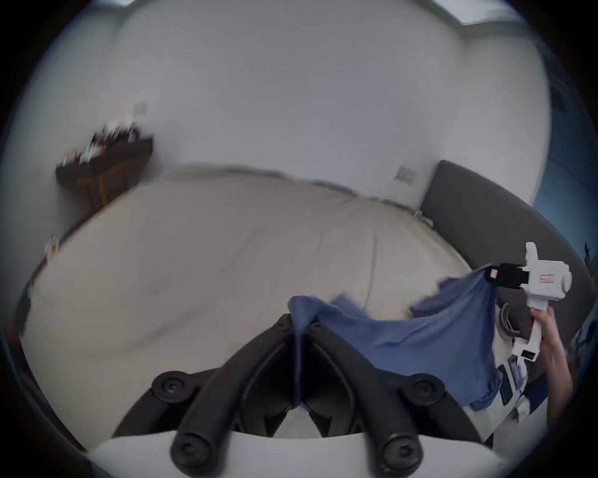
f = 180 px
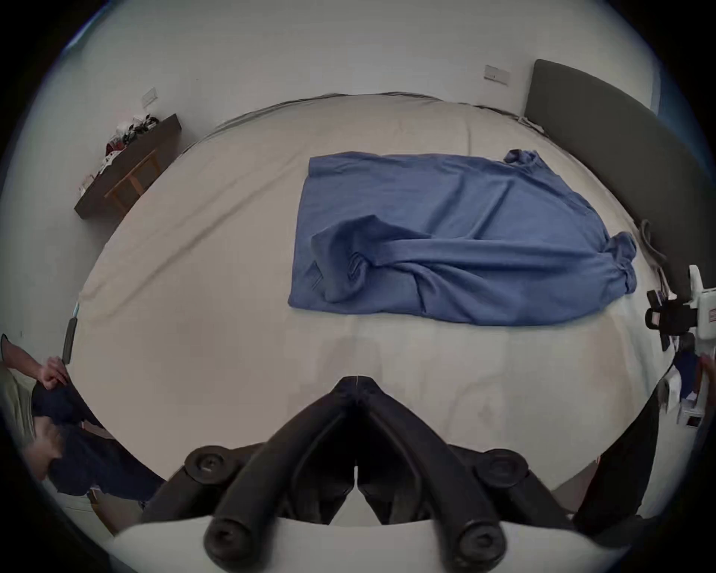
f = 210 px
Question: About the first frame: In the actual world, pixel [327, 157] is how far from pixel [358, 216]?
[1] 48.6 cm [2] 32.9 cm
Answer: 1

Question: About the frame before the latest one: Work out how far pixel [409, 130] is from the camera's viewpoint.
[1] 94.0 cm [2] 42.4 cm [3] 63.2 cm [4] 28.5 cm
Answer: 1

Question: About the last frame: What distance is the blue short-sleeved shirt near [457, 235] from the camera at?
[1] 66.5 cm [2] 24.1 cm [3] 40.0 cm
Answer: 2

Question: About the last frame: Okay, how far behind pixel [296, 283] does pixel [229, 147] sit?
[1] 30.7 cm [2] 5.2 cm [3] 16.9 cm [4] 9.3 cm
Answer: 1

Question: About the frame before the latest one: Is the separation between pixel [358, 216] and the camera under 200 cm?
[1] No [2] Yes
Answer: 2

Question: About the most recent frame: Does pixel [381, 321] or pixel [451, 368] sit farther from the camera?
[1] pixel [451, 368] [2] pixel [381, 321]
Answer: 2

